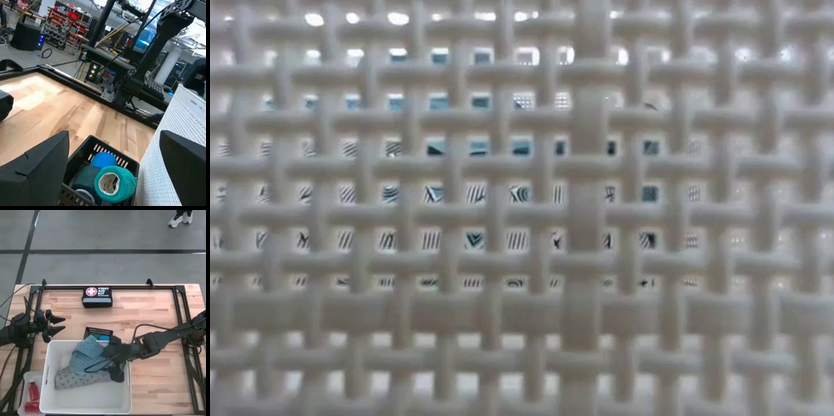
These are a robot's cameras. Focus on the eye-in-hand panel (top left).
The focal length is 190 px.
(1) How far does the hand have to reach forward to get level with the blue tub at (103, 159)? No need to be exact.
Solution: around 0.18 metres
